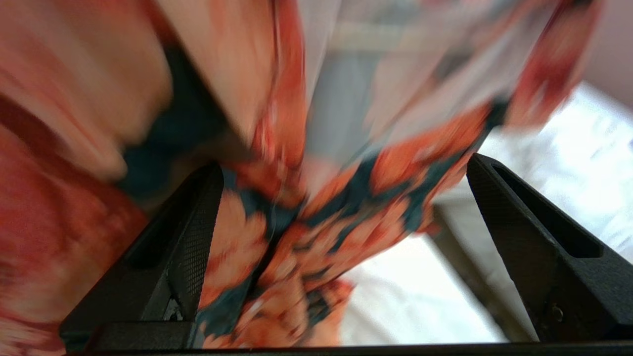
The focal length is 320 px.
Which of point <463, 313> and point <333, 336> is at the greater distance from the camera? Point <463, 313>
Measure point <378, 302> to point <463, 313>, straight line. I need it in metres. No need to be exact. 0.19m
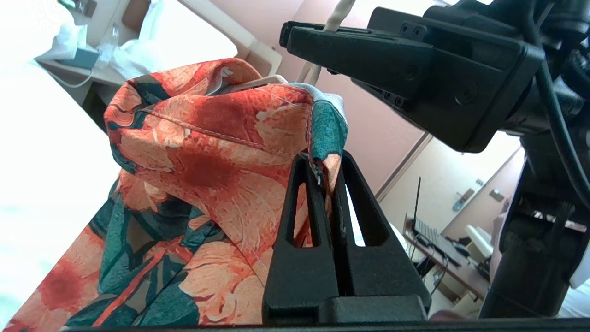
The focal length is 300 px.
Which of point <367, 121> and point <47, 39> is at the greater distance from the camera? Point <367, 121>
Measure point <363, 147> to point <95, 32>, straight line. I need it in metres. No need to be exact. 2.12m
